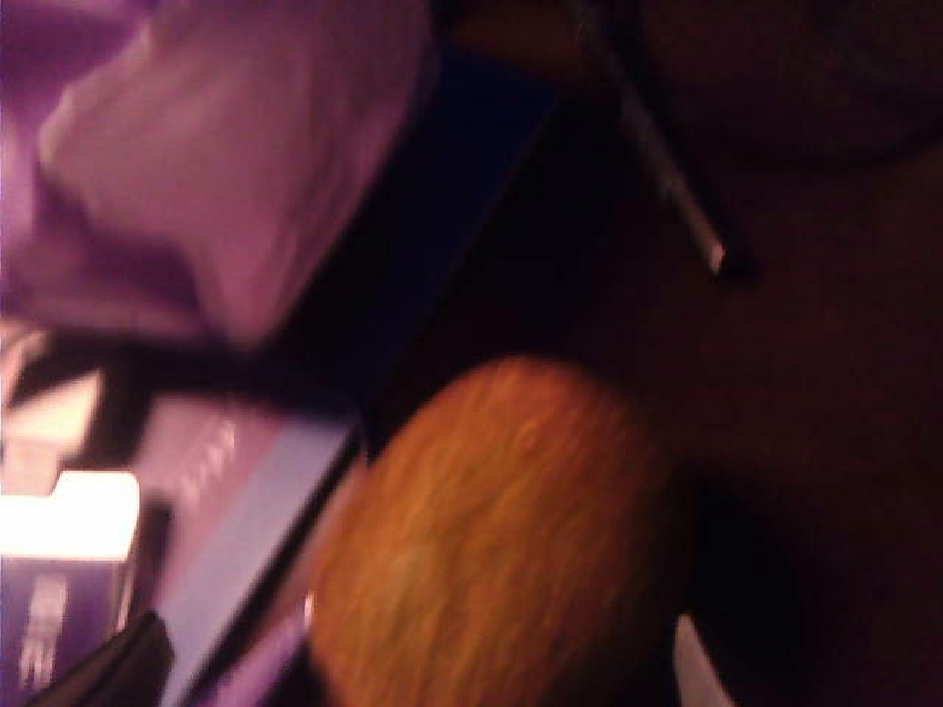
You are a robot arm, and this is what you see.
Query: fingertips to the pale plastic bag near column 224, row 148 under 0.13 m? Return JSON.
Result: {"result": true}
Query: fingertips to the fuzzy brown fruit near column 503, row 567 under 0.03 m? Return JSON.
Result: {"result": true}
